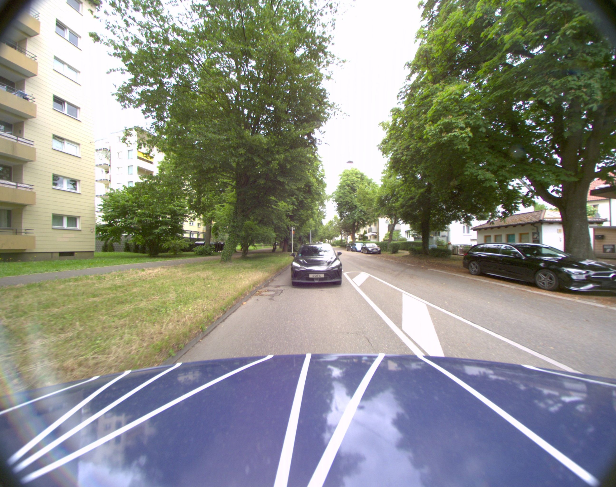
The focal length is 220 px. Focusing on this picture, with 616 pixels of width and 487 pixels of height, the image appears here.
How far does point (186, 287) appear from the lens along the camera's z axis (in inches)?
251

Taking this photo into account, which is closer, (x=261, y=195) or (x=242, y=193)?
(x=242, y=193)

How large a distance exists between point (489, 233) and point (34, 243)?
34.9 metres

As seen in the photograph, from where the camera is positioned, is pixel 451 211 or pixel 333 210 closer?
pixel 451 211

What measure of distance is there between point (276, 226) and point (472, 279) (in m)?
14.1

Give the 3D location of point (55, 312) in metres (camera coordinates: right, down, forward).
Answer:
(-4.72, 1.23, 4.02)

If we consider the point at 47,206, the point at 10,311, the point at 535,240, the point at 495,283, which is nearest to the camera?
the point at 10,311

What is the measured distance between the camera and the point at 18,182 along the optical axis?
13.1 metres

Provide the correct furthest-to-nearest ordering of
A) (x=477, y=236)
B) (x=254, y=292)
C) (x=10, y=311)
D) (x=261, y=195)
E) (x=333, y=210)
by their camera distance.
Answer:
(x=333, y=210), (x=477, y=236), (x=261, y=195), (x=254, y=292), (x=10, y=311)

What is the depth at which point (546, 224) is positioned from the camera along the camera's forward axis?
53.4 feet

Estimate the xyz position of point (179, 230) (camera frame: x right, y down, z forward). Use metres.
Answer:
(-11.42, -1.35, 19.05)

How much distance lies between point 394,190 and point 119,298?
55.3 ft

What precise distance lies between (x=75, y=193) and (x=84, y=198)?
19.7 inches

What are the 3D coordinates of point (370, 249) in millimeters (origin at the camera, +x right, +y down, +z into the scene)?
(7555, 445, 26551)

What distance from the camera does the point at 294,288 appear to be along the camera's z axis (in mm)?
7681

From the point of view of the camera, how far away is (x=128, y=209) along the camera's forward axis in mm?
15966

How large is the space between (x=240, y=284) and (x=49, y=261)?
1607 centimetres

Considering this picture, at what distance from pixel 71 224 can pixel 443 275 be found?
2420 cm

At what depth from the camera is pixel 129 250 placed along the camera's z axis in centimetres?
2241

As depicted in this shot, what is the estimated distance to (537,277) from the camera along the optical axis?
672 cm

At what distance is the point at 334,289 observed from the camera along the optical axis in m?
7.63

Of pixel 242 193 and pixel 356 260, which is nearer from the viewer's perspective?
pixel 242 193

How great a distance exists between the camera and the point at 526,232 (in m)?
17.5
